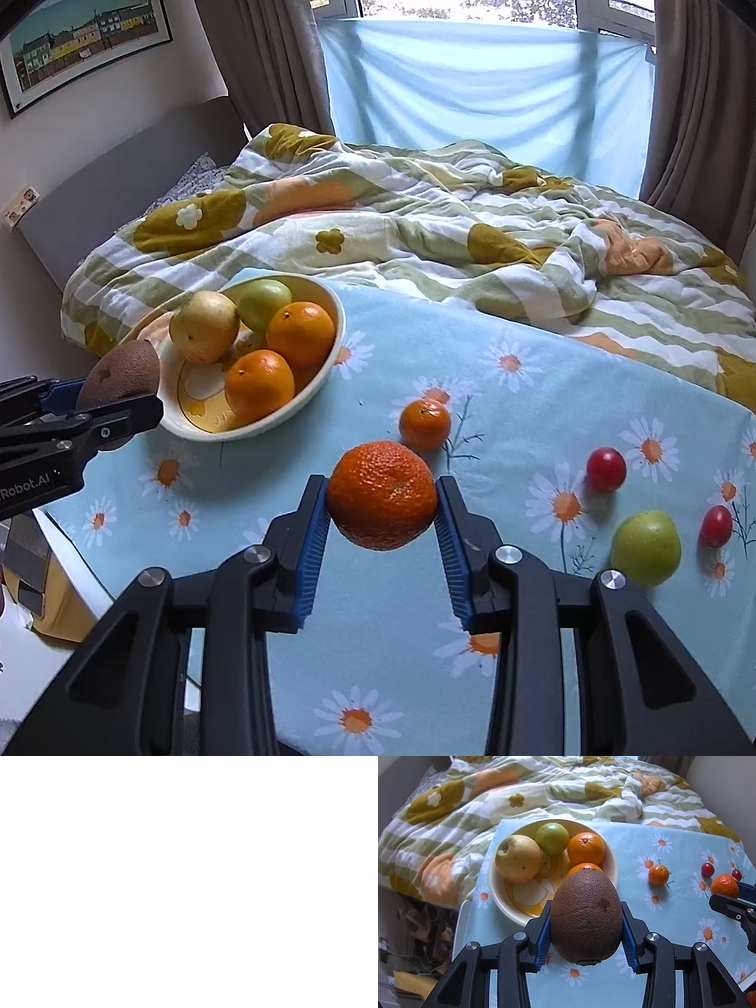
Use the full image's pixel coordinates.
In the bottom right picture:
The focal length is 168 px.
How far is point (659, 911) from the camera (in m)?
0.25
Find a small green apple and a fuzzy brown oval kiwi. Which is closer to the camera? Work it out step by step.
Small green apple: at (552, 839), depth: about 25.1 cm
Fuzzy brown oval kiwi: at (587, 917), depth: about 9.0 cm
Comparison: 9.0 < 25.1
Closer to the camera: fuzzy brown oval kiwi
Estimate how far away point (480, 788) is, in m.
0.60
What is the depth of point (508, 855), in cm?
20.6
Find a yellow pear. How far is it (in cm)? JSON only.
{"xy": [519, 859], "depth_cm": 20.9}
